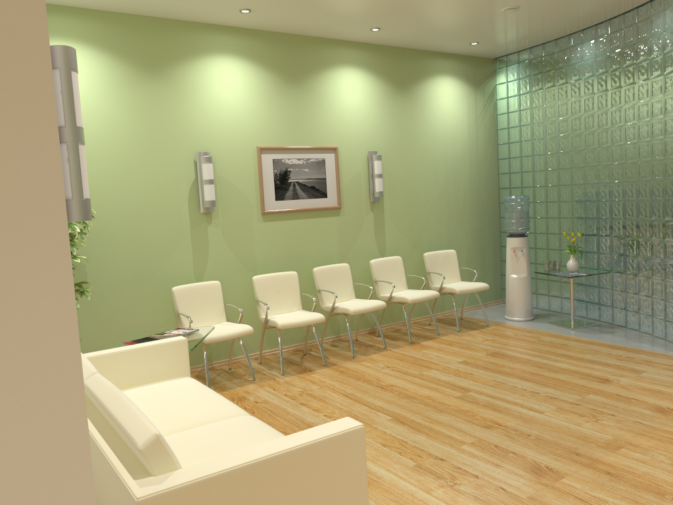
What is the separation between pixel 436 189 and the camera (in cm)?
740

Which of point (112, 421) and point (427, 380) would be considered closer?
point (112, 421)

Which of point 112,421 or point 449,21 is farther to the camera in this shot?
point 449,21

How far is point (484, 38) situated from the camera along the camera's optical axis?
6.78 metres

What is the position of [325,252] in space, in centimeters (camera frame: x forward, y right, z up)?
(650, -12, 0)

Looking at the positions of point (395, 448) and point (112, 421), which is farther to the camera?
point (395, 448)

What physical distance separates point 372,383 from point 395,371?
0.38 meters

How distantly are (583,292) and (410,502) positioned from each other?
15.6 ft

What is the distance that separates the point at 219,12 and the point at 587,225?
4690 mm

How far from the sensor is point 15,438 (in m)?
1.20

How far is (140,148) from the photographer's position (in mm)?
5318

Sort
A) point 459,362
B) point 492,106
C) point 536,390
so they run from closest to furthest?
point 536,390, point 459,362, point 492,106

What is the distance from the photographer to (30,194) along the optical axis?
1193mm

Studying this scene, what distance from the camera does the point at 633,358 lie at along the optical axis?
532cm

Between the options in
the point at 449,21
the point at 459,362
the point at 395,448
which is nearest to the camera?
the point at 395,448

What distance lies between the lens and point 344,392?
4831 mm

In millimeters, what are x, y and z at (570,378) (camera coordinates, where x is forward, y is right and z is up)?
(4865, 1956, -1051)

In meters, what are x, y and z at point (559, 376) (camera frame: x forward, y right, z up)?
(4.93, 1.89, -1.05)

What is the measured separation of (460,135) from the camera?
7585 mm

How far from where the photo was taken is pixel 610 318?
663cm

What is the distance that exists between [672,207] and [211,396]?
4720 mm

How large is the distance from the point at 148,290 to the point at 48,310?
435 centimetres

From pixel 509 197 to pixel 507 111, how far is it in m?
1.48
